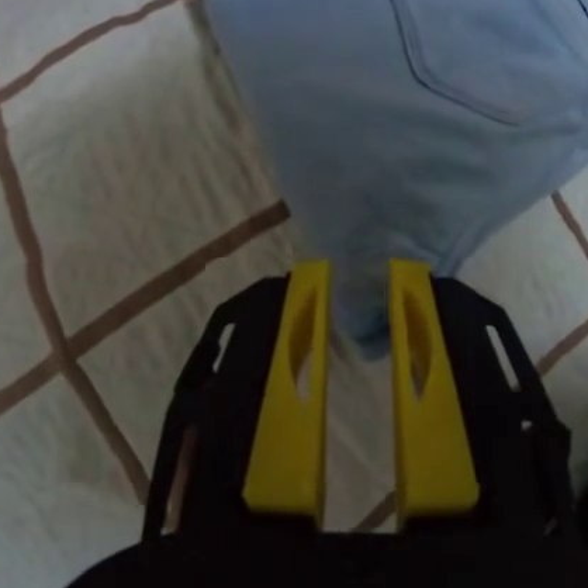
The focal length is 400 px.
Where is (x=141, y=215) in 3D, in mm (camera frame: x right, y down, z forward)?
(-103, -51, 253)

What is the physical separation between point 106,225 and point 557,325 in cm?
36.1

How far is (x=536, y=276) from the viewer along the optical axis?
288mm

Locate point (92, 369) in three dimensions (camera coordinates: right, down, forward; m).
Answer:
(-0.133, 0.050, 0.242)

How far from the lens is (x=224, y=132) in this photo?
264 mm

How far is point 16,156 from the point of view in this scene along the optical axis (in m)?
0.246

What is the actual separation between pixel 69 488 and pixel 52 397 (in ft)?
0.211

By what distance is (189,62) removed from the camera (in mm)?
266

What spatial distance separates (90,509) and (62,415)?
0.223ft

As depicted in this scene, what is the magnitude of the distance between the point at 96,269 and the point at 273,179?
0.134m

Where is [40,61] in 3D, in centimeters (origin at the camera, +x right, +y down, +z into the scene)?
(-21.4, -18.2, 25.3)

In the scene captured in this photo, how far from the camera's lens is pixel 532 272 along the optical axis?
28.8cm

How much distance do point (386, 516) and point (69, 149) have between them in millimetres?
345

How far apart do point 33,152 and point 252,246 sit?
18.2 cm

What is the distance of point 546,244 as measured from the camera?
29.2 cm

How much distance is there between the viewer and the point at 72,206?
0.817ft

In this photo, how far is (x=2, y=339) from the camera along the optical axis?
23.5 cm

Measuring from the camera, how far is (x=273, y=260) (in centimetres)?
26.0
